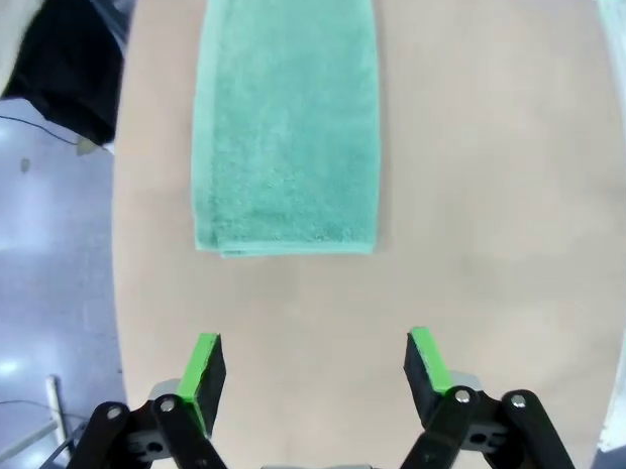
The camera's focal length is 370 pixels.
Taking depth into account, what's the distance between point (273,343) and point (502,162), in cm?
~29.0 cm
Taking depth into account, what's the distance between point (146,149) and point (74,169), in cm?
~135.0 cm
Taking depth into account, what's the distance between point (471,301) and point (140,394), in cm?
~38.1 cm
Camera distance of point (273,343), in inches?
~13.9 in
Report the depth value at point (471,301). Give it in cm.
~33.0 cm
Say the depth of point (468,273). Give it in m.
~0.330 m
